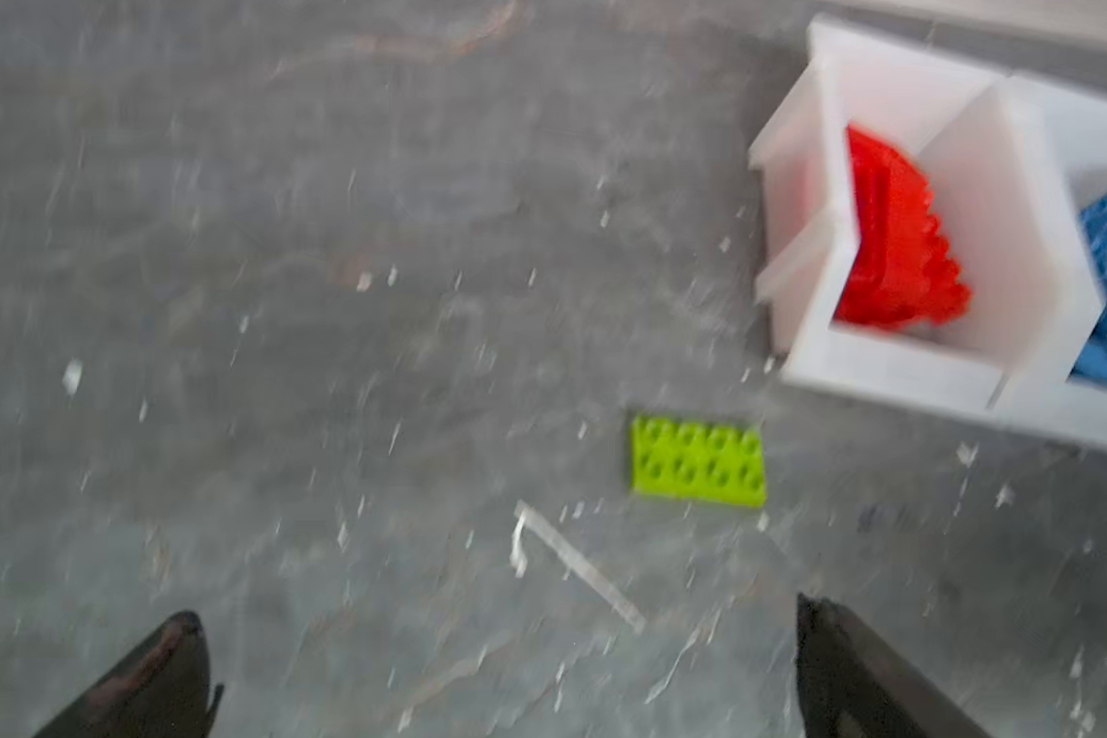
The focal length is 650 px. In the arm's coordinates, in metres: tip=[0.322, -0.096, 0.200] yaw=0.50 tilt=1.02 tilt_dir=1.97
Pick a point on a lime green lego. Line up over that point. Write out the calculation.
Lime green lego: at (692, 459)
Going straight down, the gripper lands at: (423, 685)
Error right in the image ≈ 0.118 m
Error up in the image ≈ 0.085 m
Image right, in the arm's axes = (cos(yaw), sin(yaw)) = (cos(0.50), sin(0.50)) = (0.878, 0.479)
Image up, in the arm's axes = (-sin(yaw), cos(yaw)) = (-0.479, 0.878)
Move = error right × image right + error up × image up = 0.118 × (0.878, 0.479) + 0.085 × (-0.479, 0.878) = (0.063, 0.131) m
Target = tip + move = (0.322, -0.096) + (0.063, 0.131) = (0.385, 0.035) m
Length of the move = √(0.063² + 0.131²) = 0.145 m
Lined up already (within 0.02 m)? 0.145 ≥ 0.02, so no
